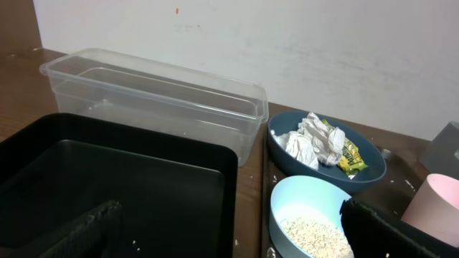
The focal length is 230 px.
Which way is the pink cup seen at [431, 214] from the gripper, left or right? Right.
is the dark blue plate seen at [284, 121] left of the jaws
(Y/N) N.
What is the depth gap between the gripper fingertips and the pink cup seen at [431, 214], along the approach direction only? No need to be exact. About 5 in.
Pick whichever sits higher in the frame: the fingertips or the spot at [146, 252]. The fingertips.
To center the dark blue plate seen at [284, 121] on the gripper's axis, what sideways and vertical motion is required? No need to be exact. Right by 4 in, then down by 4 in.
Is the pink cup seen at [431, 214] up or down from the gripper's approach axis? Down.
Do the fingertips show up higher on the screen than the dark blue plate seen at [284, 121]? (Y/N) N.
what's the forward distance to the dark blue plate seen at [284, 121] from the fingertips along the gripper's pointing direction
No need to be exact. About 14 in.
